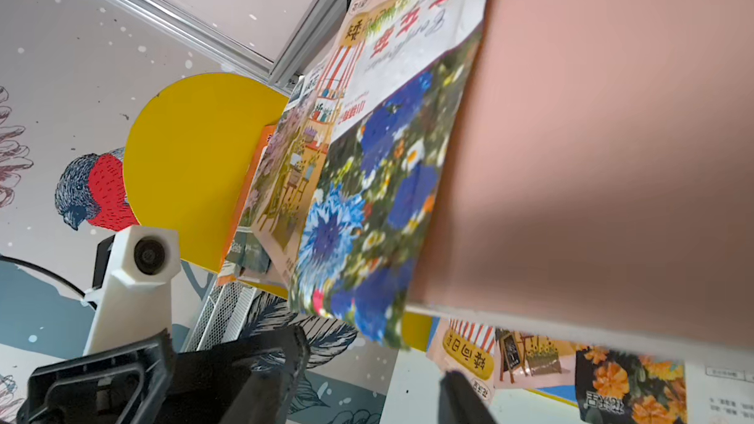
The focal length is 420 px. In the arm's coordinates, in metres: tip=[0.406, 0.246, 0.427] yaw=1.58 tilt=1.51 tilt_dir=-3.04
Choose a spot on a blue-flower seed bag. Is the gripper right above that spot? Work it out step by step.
Blue-flower seed bag: pixel (373, 197)
Spot straight below the gripper: (387, 404)
Gap right in the picture ≈ 0.008 m (measured parallel to the ground, though from here the point appears left of the landing spot)
Gap up in the picture ≈ 0.060 m
Picture right, in the arm's axes = (cos(yaw), sin(yaw)) = (cos(1.58), sin(1.58)) = (-0.009, 1.000)
Picture up, in the arm's axes = (-sin(yaw), cos(yaw)) = (-1.000, -0.009)
Move = gap right × picture right + gap up × picture up = 0.008 × (-0.009, 1.000) + 0.060 × (-1.000, -0.009) = (-0.060, 0.007) m
Goal = tip + move = (0.406, 0.246) + (-0.060, 0.007) = (0.346, 0.253) m
Distance to move = √((-0.060)² + 0.007²) = 0.060 m
Lined up (within 0.02 m)? 0.060 ≥ 0.02, so no
